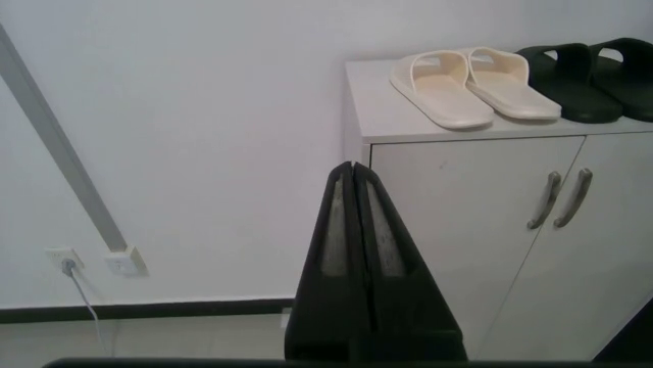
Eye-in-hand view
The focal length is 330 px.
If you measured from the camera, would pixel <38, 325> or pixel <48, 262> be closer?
Pixel <48, 262>

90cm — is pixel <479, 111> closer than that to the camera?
Yes

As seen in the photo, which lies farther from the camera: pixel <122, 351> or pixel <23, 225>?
Pixel <122, 351>

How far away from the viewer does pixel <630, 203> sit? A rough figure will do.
49cm

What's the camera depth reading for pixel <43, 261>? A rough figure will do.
94cm

